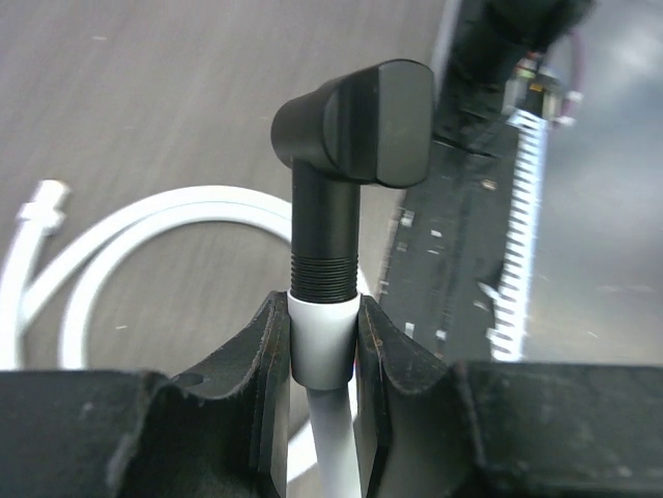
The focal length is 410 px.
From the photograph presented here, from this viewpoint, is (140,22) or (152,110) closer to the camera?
(152,110)

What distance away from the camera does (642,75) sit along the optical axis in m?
0.46

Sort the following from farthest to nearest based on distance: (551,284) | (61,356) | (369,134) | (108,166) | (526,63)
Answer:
(526,63)
(551,284)
(108,166)
(61,356)
(369,134)

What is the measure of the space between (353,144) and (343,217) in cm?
2.5

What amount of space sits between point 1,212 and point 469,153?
38.4 centimetres

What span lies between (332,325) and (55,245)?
10.37 inches

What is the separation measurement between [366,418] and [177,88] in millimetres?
336

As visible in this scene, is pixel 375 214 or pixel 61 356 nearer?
pixel 61 356

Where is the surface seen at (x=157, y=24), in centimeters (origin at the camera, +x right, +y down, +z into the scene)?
(-15.6, -20.3, 36.1)

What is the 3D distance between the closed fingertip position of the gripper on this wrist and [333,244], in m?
0.04

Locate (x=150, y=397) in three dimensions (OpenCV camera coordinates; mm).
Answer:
(-16, 13, 36)

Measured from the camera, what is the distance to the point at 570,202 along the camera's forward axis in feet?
1.27

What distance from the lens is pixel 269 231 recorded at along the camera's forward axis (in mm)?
318

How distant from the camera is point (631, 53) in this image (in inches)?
18.45

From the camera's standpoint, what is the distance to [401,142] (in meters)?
0.09

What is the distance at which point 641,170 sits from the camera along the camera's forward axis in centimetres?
41.7

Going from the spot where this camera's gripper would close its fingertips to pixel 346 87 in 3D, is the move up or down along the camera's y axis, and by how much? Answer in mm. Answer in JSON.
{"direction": "up", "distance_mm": 54}

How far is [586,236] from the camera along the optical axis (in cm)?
38.0

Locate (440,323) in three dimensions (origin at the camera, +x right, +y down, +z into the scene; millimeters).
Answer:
(87, 58, 328)

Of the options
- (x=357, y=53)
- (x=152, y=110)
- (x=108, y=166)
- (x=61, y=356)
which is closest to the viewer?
(x=61, y=356)

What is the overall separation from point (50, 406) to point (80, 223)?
0.31m

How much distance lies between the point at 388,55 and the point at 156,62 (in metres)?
0.22

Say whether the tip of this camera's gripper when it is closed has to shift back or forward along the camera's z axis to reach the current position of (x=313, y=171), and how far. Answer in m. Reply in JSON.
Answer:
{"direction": "back", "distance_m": 0.044}

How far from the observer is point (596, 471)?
0.03m

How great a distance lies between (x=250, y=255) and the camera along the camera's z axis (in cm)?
31.5

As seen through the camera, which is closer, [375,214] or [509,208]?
[375,214]

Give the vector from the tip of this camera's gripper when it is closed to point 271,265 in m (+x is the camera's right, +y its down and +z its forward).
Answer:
(-0.043, -0.008, 0.166)
